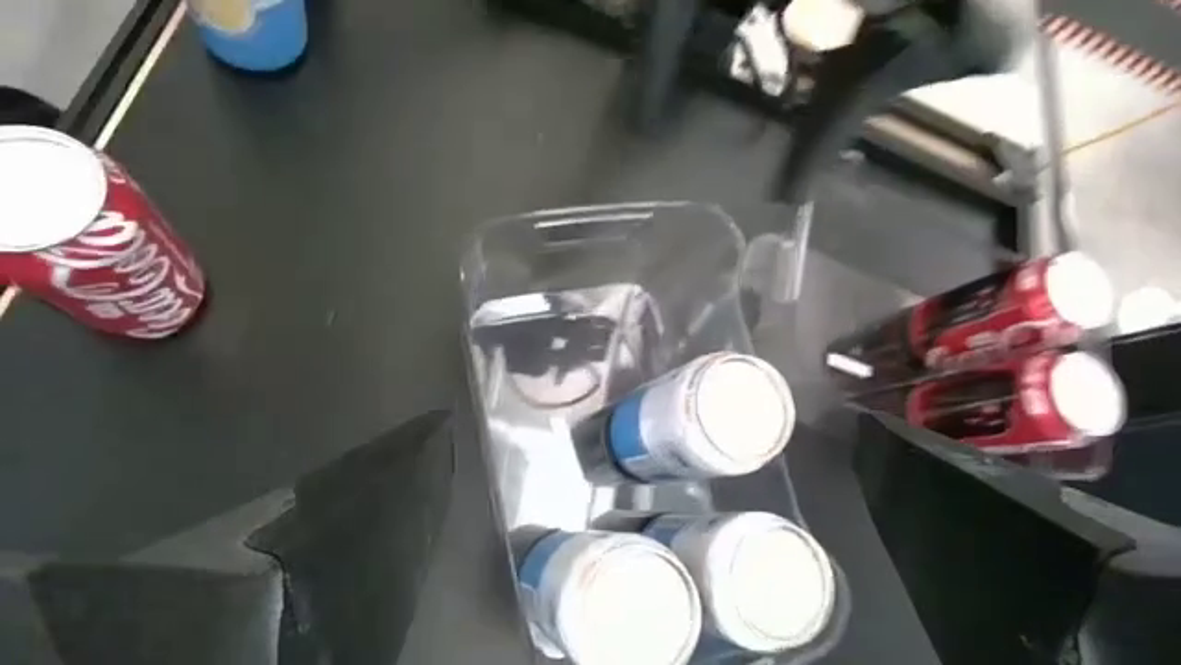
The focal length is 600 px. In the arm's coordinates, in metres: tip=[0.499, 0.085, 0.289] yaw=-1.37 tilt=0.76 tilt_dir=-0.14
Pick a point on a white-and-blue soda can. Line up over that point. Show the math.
White-and-blue soda can: pixel (703, 425)
Where the gripper would land: (467, 517)
Error right in the image ≈ 0.101 m
Error up in the image ≈ 0.040 m
Image right, in the arm's axes = (cos(yaw), sin(yaw)) = (cos(-1.37), sin(-1.37)) = (0.199, -0.980)
Image up, in the arm's axes = (-sin(yaw), cos(yaw)) = (0.980, 0.199)
Move = error right * image right + error up * image up = 0.101 * (0.199, -0.980) + 0.040 * (0.980, 0.199) = (0.059, -0.091) m
New position = tip + move = (0.499, 0.085) + (0.059, -0.091) = (0.558, -0.006) m
Distance to move = sqrt(0.059^2 + (-0.091)^2) = 0.108 m
Lined up before moving (within 0.02 m)? 0.108 >= 0.02, so no
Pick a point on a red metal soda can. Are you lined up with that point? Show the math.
Red metal soda can: pixel (1036, 403)
Where the gripper would land: (467, 517)
Error right in the image ≈ 0.348 m
Error up in the image ≈ 0.071 m
Image right, in the arm's axes = (cos(yaw), sin(yaw)) = (cos(-1.37), sin(-1.37)) = (0.199, -0.980)
Image up, in the arm's axes = (-sin(yaw), cos(yaw)) = (0.980, 0.199)
Move = error right * image right + error up * image up = 0.348 * (0.199, -0.980) + 0.071 * (0.980, 0.199) = (0.139, -0.327) m
New position = tip + move = (0.499, 0.085) + (0.139, -0.327) = (0.638, -0.242) m
Distance to move = sqrt(0.139^2 + (-0.327)^2) = 0.355 m
Lined up (within 0.02 m)? 0.355 >= 0.02, so no
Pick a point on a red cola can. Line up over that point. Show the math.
Red cola can: pixel (96, 255)
Where the gripper would land: (467, 517)
Error right in the image ≈ -0.174 m
Error up in the image ≈ 0.095 m
Image right, in the arm's axes = (cos(yaw), sin(yaw)) = (cos(-1.37), sin(-1.37)) = (0.199, -0.980)
Image up, in the arm's axes = (-sin(yaw), cos(yaw)) = (0.980, 0.199)
Move = error right * image right + error up * image up = -0.174 * (0.199, -0.980) + 0.095 * (0.980, 0.199) = (0.058, 0.189) m
New position = tip + move = (0.499, 0.085) + (0.058, 0.189) = (0.557, 0.274) m
Distance to move = sqrt(0.058^2 + 0.189^2) = 0.198 m
Lined up before moving (within 0.02 m)? 0.198 >= 0.02, so no
